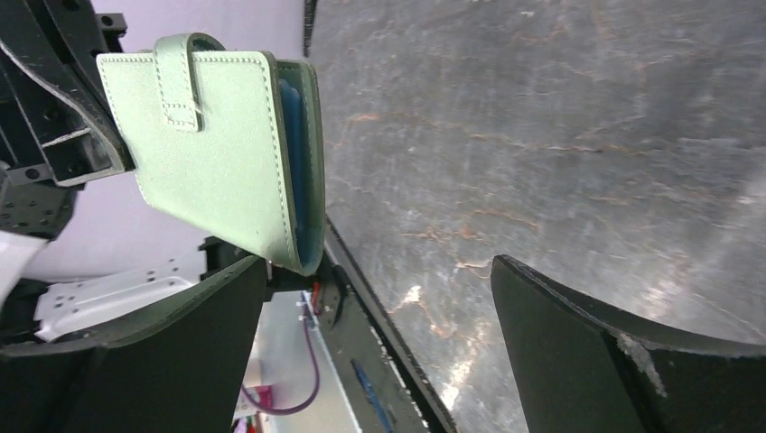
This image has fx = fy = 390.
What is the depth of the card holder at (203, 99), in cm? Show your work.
Real size ~ 7.7 cm
Opposite edges: (204, 34), (221, 238)
Size in pixels = sqrt((221 - 204)**2 + (238 - 34)**2) = 205 px
Distance from the camera = focal length * real size / size in pixels = 390 * 7.7 / 205 = 14.6 cm
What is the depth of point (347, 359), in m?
0.476
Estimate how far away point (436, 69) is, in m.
0.333
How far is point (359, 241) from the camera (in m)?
0.462
